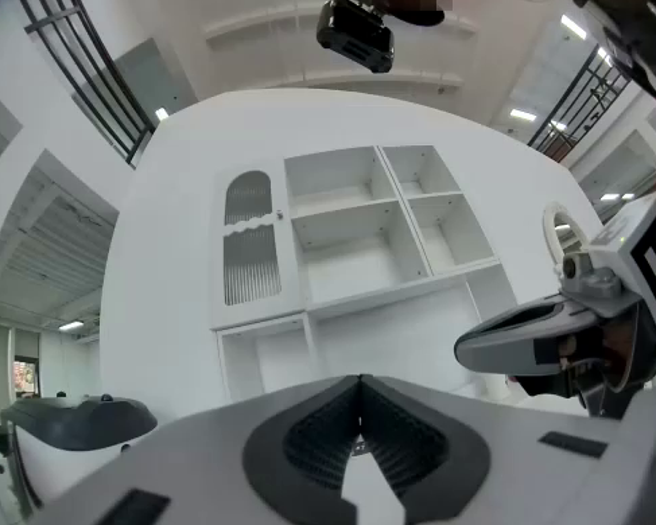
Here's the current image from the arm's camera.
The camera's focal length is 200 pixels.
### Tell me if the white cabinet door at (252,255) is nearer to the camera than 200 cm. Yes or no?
Yes

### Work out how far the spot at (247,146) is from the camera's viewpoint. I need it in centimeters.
Approx. 123.1 cm

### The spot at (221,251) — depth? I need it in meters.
Approx. 0.650 m

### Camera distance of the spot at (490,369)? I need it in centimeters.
Approx. 10.6 cm

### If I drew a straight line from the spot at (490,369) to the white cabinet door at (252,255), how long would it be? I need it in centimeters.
Approx. 64.7 cm

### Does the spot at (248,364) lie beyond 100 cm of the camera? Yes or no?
No

